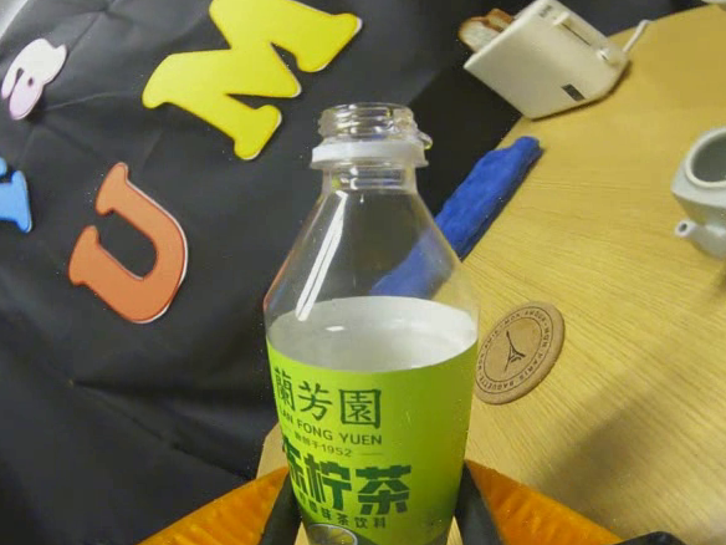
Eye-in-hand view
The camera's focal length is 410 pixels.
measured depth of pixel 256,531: 90 millimeters
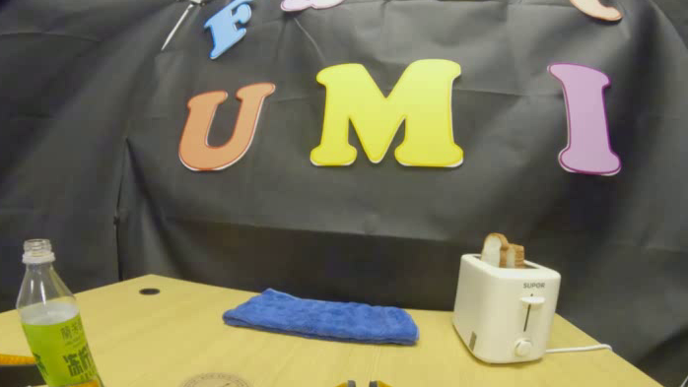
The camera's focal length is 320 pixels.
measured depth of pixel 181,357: 352 millimeters
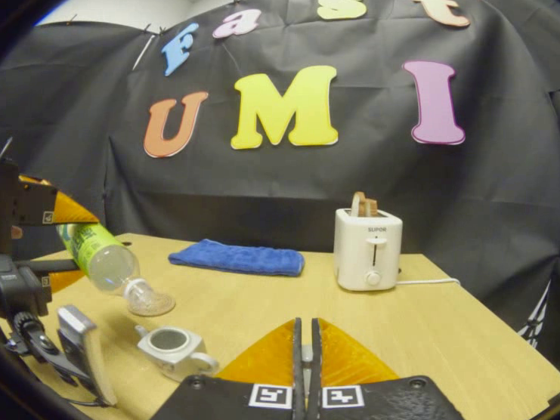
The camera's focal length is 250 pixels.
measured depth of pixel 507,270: 458 millimeters
